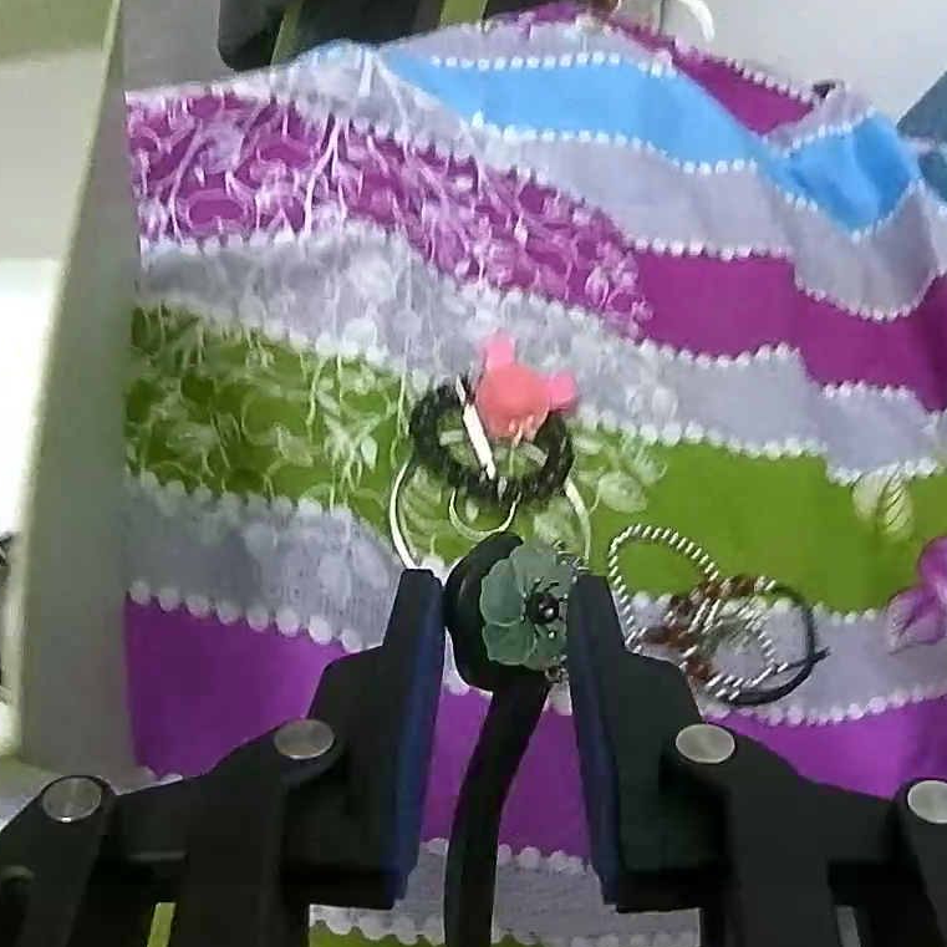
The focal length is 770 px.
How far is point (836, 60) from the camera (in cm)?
57.4
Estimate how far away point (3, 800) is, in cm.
14.5
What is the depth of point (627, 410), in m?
0.285
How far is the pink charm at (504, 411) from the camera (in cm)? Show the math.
Real size ≈ 2.7 cm
Edge pixels: (489, 436), (532, 367)
Size in pixels = √((532 - 489)² + (436 - 367)²) = 81 px
Distance from the camera = focal length × real size / size in pixels = 770 × 2.7 / 81 = 25.7 cm
